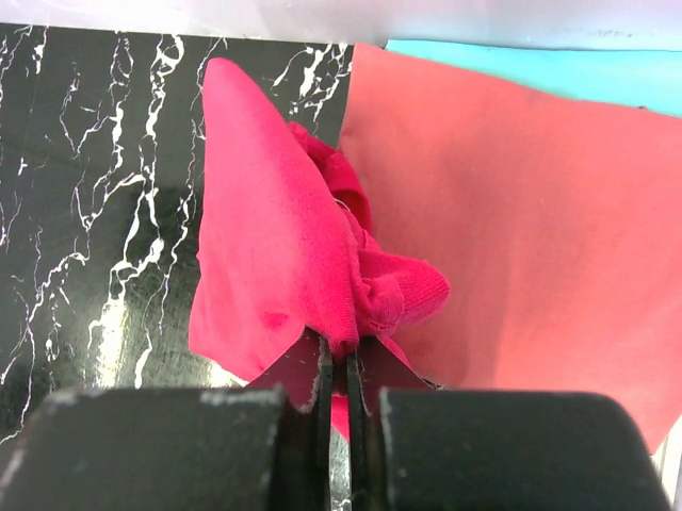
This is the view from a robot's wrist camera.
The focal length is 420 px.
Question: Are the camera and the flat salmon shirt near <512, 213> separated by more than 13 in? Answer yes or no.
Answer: No.

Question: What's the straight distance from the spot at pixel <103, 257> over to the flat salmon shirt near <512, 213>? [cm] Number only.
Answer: 32.6

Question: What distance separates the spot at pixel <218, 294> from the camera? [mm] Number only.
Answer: 193

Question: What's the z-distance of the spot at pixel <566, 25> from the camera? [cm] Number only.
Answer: 25.3

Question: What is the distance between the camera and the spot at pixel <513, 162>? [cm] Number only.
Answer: 25.2

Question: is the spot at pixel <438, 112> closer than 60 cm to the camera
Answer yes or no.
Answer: Yes.

